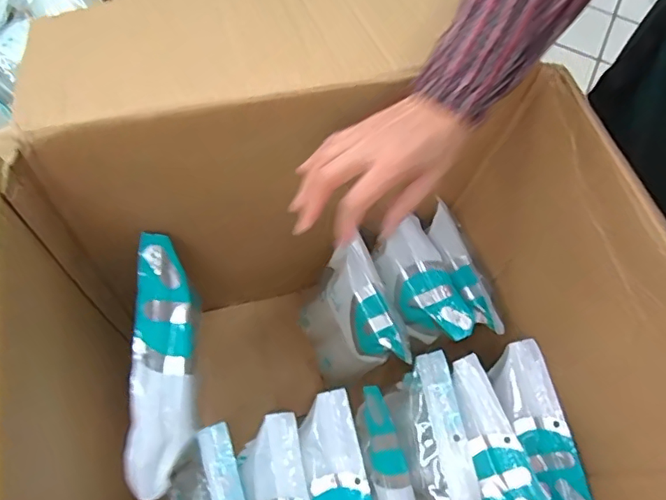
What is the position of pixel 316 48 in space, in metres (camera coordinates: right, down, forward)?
(-0.020, -0.247, 0.622)

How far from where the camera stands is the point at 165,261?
0.594 metres

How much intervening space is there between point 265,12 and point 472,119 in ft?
1.001

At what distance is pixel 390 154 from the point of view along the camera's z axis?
1.364 ft

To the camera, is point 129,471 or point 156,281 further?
point 156,281

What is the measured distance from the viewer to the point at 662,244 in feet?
1.477

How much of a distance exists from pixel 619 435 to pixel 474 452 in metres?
0.153

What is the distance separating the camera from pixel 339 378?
32.58 inches

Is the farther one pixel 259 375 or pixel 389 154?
pixel 259 375

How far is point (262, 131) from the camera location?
19.78 inches

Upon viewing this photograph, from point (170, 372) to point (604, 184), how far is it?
1.566ft

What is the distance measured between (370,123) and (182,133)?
6.85 inches

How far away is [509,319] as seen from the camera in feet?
2.323

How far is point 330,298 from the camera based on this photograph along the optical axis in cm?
74.0

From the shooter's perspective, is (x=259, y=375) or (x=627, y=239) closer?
(x=627, y=239)

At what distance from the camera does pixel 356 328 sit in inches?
27.65

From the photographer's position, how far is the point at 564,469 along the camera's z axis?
0.622 m

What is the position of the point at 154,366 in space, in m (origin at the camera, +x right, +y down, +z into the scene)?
(-0.194, 0.125, 0.559)

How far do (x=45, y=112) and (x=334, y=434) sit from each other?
485 millimetres

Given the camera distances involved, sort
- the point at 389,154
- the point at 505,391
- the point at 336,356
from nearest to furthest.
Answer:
the point at 389,154 < the point at 505,391 < the point at 336,356

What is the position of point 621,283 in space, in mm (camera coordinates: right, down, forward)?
(268, 30, 510)

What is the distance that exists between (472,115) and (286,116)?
0.564 feet

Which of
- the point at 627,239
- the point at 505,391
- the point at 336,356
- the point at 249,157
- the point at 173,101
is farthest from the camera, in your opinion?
the point at 336,356
